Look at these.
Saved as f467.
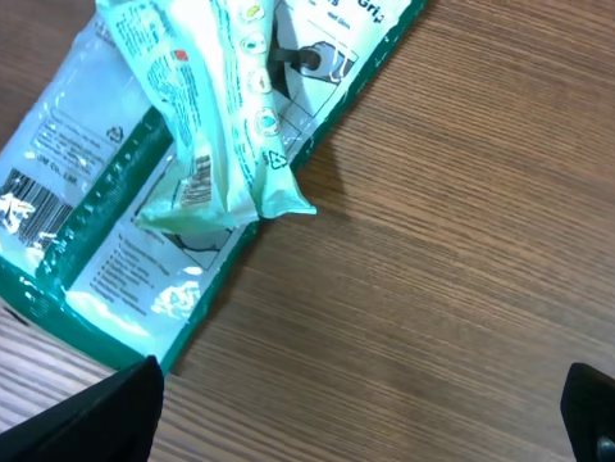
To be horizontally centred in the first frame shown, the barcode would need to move right.
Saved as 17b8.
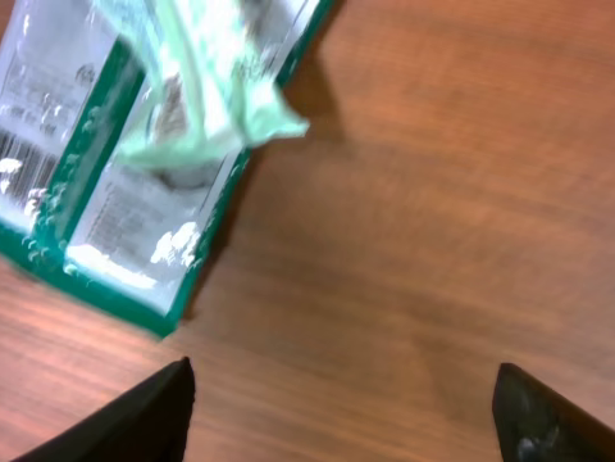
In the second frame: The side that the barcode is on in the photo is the left.
